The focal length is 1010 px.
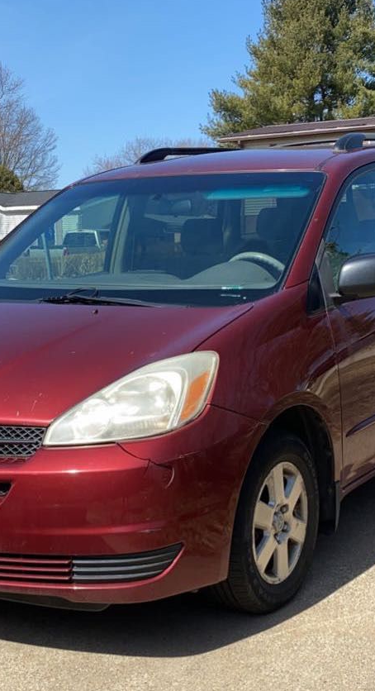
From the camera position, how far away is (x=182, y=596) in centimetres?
383

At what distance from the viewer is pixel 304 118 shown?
1651 inches

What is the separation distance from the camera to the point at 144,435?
10.3ft

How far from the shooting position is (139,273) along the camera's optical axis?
426 cm

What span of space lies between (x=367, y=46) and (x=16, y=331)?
131 ft

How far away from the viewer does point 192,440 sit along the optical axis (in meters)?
3.18

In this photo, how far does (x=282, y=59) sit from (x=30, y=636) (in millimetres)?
40794

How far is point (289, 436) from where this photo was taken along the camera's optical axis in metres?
3.67

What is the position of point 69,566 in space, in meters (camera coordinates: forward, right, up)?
(3.12, -0.37, -0.70)

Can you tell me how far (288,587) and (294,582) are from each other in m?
0.05

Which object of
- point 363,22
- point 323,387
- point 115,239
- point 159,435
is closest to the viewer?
point 159,435

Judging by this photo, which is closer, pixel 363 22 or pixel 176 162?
pixel 176 162

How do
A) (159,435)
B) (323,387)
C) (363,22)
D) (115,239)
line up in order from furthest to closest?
(363,22) > (115,239) > (323,387) > (159,435)

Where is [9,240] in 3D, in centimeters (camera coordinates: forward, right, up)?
(487, -86, 50)

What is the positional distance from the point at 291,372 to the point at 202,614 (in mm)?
956

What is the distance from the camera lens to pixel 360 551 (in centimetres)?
436

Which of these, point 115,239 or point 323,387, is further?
point 115,239

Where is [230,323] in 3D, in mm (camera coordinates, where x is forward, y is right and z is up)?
(3511, 147, 74)

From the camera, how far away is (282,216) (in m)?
4.23

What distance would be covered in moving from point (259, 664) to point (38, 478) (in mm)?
967

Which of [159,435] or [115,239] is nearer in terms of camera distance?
[159,435]

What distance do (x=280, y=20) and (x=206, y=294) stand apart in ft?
143

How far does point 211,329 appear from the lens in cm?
346
